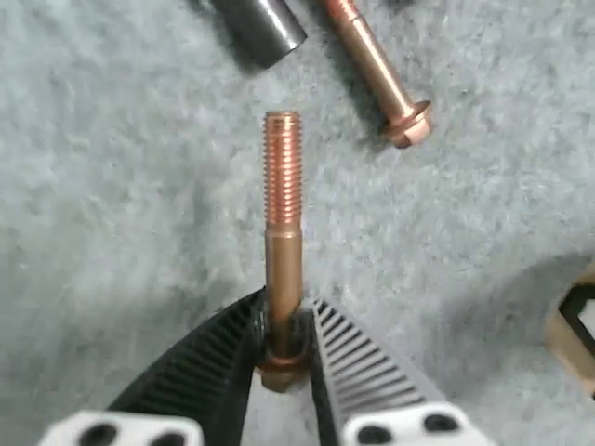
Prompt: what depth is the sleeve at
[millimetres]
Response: It's roughly 127 mm from the lens.

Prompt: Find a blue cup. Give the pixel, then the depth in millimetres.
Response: I don't see any blue cup in this image.

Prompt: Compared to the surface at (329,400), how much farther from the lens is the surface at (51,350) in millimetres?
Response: Around 105 mm deeper.

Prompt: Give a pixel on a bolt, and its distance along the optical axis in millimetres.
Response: (282,204), 111 mm

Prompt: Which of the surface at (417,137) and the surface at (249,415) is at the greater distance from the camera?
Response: That's the surface at (249,415).

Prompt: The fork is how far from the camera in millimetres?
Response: I can't spot any fork.

